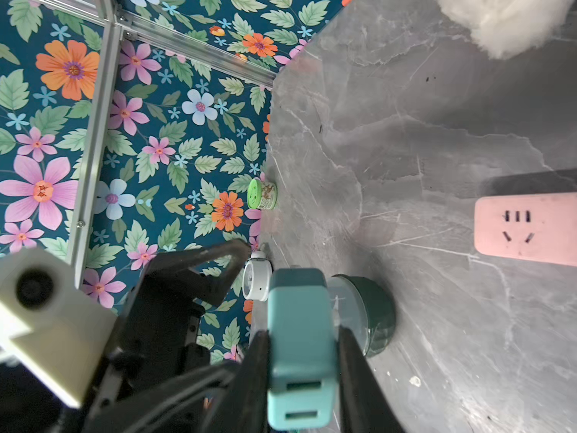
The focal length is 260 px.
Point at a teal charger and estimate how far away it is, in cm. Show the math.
Location: (303, 365)
Edges: (270, 349), (336, 349)
Apparent size = 336 - 270 = 66 px
Real size: about 2.2 cm
Distance = focal length * real size / apparent size = 260 * 2.2 / 66 = 8.7 cm
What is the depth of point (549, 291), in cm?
19.0
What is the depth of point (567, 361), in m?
0.178
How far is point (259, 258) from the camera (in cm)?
61.4
